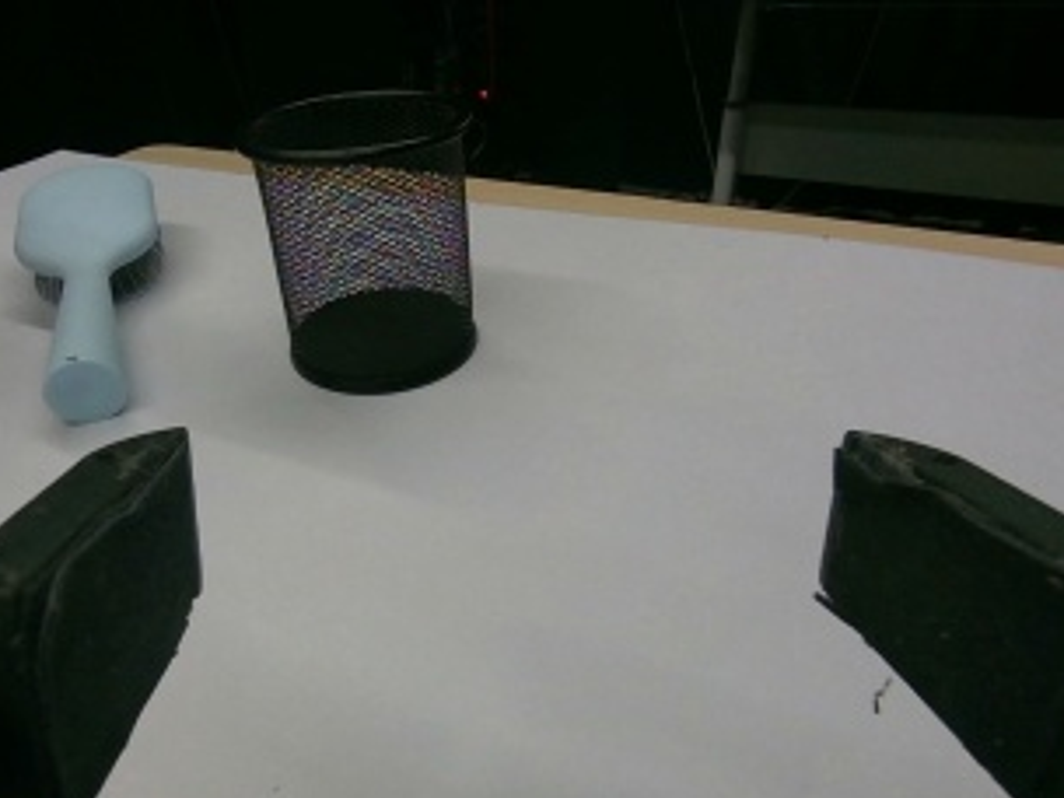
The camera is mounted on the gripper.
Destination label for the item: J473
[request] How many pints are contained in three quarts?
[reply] Three quarts contain six pints.
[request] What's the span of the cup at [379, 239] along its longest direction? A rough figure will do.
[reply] 13 centimeters
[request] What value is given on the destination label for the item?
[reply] J473
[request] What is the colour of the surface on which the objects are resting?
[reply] White or pale grey
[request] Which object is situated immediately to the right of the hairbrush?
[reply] A black mesh container stands immediately to the right of the hairbrush.
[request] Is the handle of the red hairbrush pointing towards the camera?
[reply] Yes, but the hairbrush is light blue.
